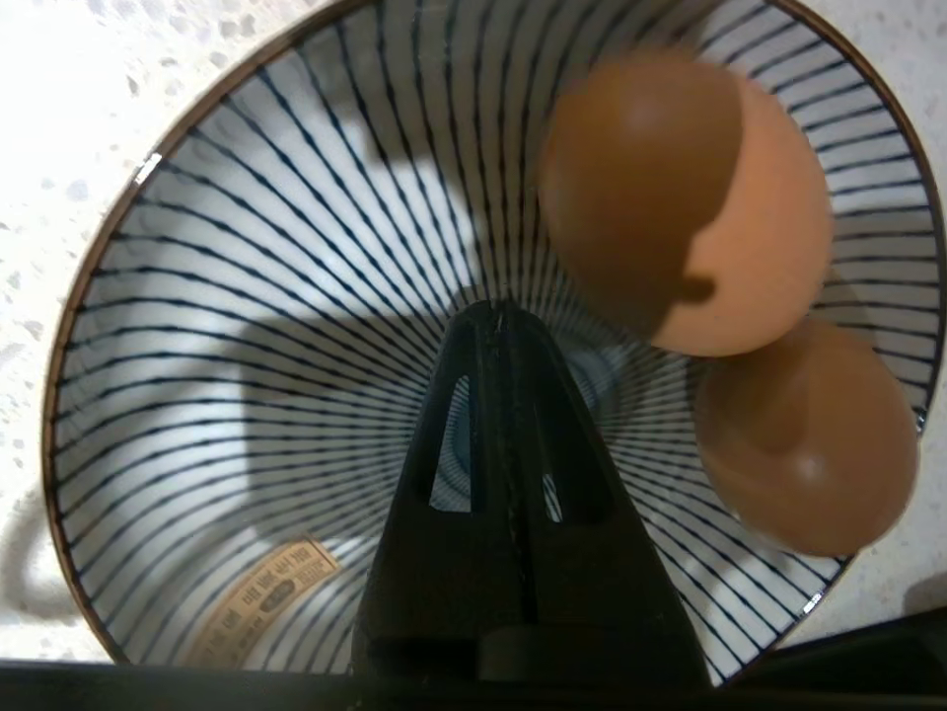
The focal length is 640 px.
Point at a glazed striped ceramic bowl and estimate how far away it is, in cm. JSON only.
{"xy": [327, 213], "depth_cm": 12.1}
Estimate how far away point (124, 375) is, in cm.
12.0
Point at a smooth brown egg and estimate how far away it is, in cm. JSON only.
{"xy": [805, 421], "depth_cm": 12.4}
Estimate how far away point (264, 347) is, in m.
0.128
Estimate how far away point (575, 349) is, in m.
0.143
